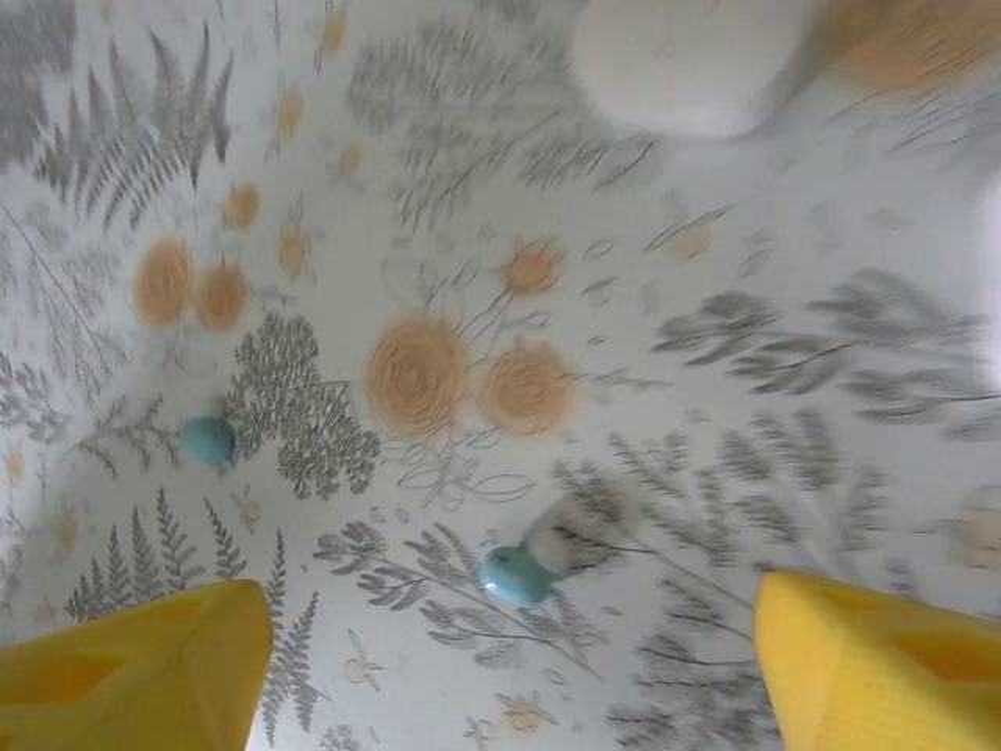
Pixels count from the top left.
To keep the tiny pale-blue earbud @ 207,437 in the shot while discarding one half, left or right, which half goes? right
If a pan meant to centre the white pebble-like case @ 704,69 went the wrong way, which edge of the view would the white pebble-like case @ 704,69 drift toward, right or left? right
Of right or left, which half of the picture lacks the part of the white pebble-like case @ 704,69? left
